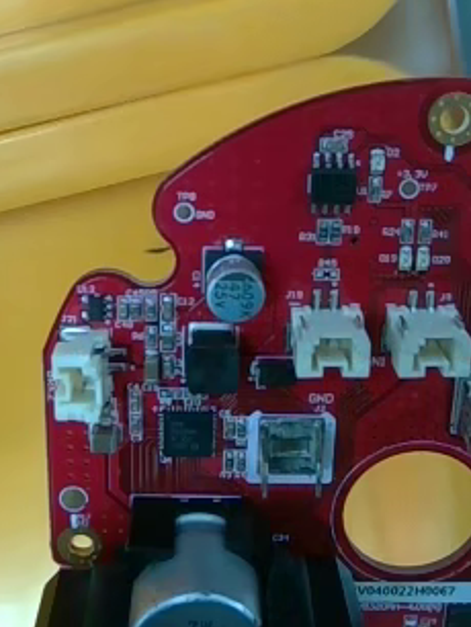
Query: Next: point (x=3, y=123) or point (x=101, y=265), which is closer to the camera?
Options: point (x=3, y=123) | point (x=101, y=265)
Result: point (x=3, y=123)
Query: How far is point (x=273, y=25) to point (x=158, y=39)?
Result: 2.2 centimetres
Query: Point (x=80, y=142): more than 10 centimetres from the lens or not?
Options: No | Yes
Result: Yes
Query: What's the distance from my viewpoint to point (x=273, y=25)?
Options: 15.1 centimetres | 8.8 centimetres
Result: 15.1 centimetres
Query: For this image, determine the depth of point (x=84, y=76).
Options: 15.1 centimetres | 8.4 centimetres | 27.1 centimetres | 4.7 centimetres
Result: 15.1 centimetres
Query: So how far away from us is point (x=306, y=91) in this picture?
Options: 32.8 centimetres | 68.6 centimetres | 15.7 centimetres
Result: 15.7 centimetres
